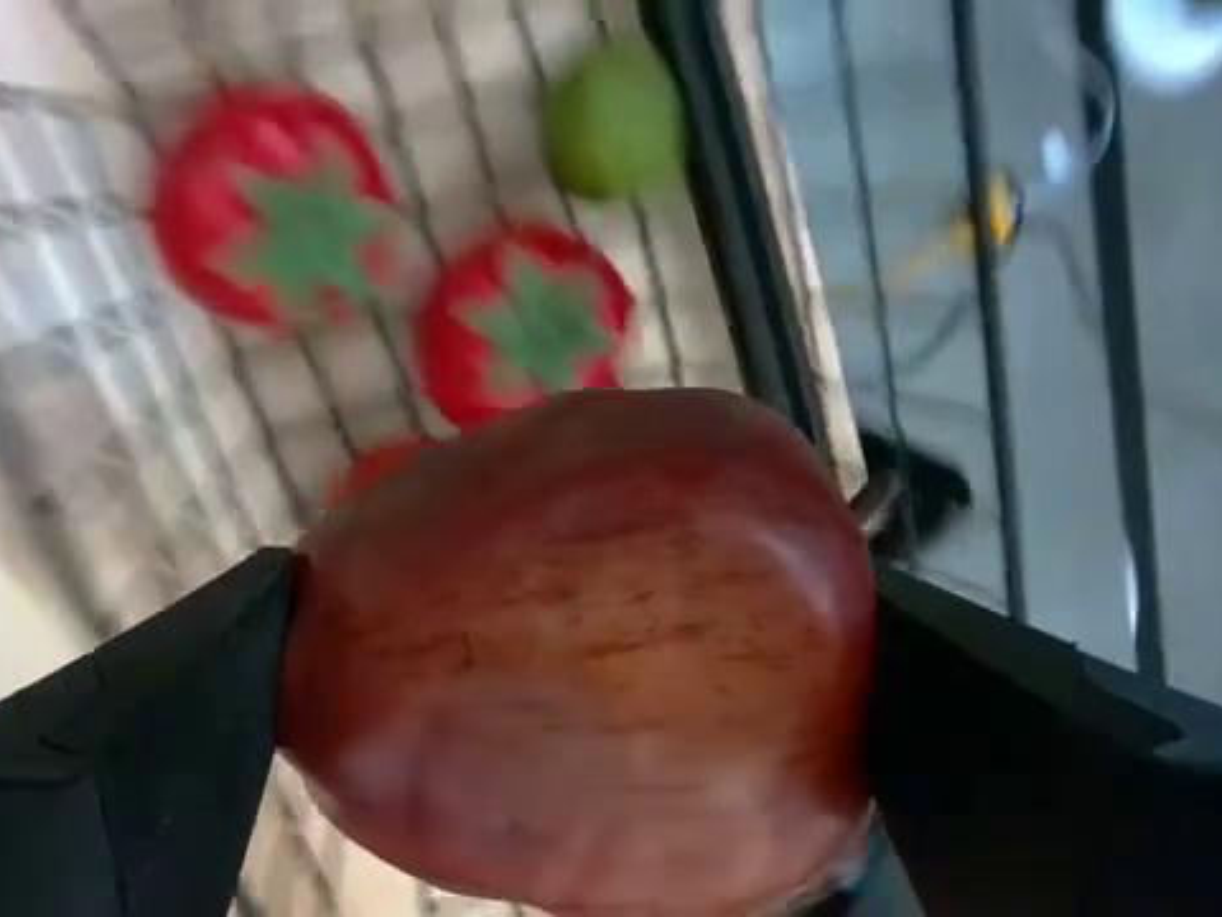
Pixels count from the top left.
Operator: What gripper opening do I need for the green fruit?
A. 6.9 cm
B. 4.4 cm
Robot: B. 4.4 cm
Operator: Tell me the distance from the camera to the green fruit.
A. 95.2 cm
B. 25.2 cm
C. 13.0 cm
D. 49.0 cm
Robot: B. 25.2 cm
